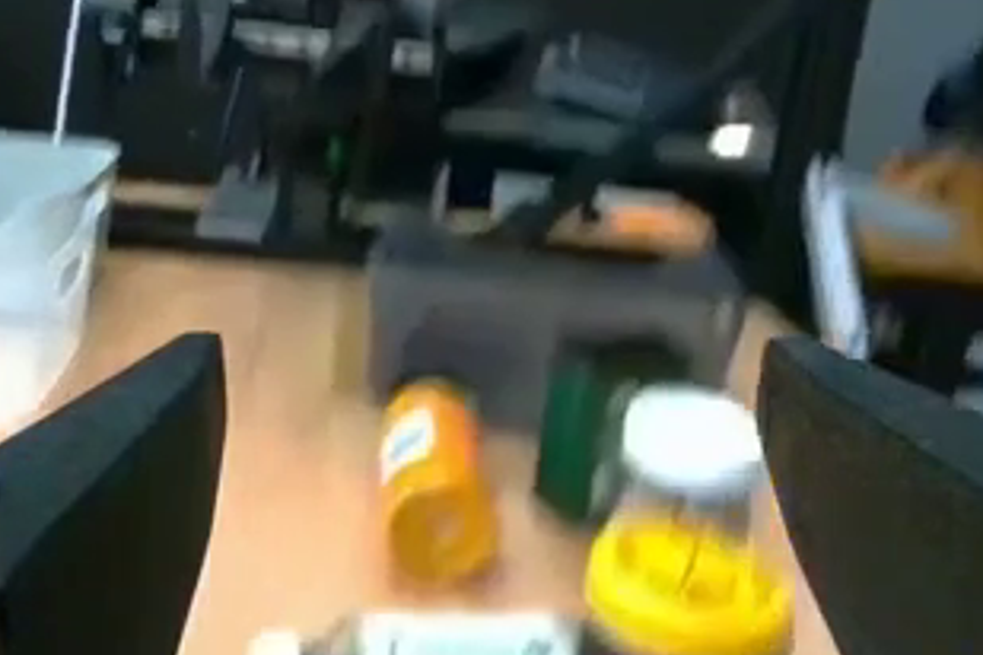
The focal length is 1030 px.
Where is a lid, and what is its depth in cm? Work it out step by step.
Pixel: (691, 605)
Opposite edges: (589, 573), (791, 628)
Size in the image = √((791 - 589)² + (628 - 573)²) = 209 px
Physical size ≈ 4.7 cm
Depth = focal length · physical size / size in the image = 1030 · 4.7 / 209 = 23.2 cm
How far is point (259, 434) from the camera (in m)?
0.525
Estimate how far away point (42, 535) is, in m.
0.065
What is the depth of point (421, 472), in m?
0.417
